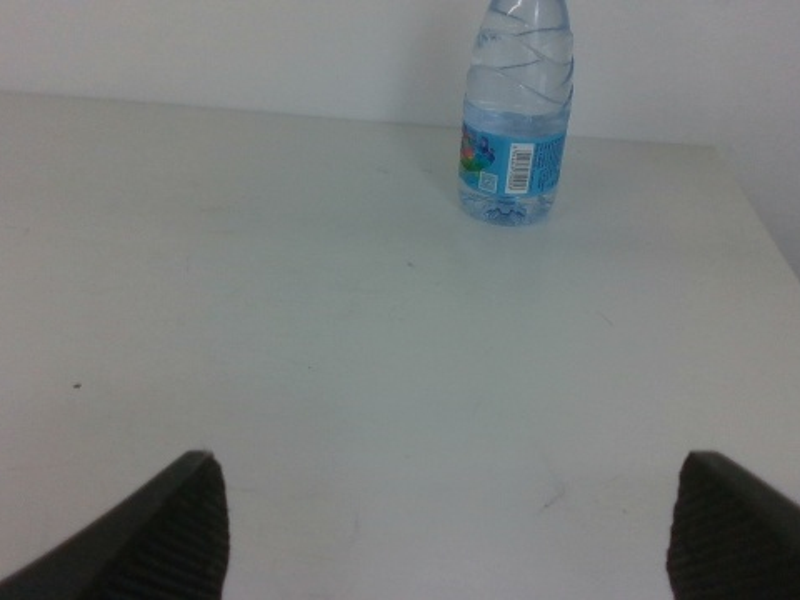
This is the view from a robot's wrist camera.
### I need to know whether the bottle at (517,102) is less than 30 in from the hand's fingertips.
Yes.

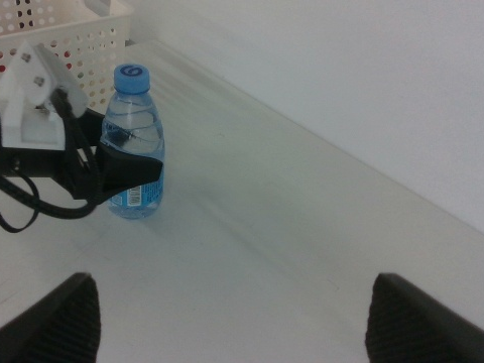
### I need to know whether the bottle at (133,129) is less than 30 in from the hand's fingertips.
Yes.

